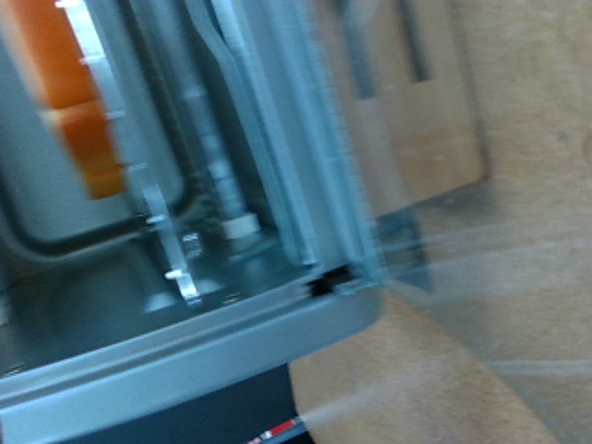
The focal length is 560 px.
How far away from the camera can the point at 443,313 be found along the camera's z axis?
12.55 inches

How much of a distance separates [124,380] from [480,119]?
165 mm

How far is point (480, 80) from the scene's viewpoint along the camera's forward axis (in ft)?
0.713

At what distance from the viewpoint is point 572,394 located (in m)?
0.239

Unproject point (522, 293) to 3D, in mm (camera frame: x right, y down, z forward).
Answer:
(93, 31, 244)

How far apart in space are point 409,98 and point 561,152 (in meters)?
0.057

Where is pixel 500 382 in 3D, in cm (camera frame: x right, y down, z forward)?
(9.9, 8.2, 28.9)

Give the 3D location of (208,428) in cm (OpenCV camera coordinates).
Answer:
(-13.0, 27.6, 75.7)

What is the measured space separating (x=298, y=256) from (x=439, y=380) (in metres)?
0.180

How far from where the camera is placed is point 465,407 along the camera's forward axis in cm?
33.5

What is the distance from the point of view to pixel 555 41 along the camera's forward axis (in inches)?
7.05

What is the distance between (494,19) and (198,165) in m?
0.175

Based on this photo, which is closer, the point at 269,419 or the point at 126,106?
the point at 126,106

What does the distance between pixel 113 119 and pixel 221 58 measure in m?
0.043

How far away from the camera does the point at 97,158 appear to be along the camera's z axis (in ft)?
0.794

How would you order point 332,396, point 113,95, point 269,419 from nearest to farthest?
1. point 113,95
2. point 332,396
3. point 269,419

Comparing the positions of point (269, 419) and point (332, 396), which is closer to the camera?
point (332, 396)

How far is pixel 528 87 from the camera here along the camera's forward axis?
19.7 cm

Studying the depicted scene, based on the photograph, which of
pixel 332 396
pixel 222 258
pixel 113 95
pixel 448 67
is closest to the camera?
pixel 113 95

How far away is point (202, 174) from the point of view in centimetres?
31.5

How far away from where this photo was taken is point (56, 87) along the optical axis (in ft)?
0.628

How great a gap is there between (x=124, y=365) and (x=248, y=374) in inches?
1.70

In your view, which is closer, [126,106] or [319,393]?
[126,106]
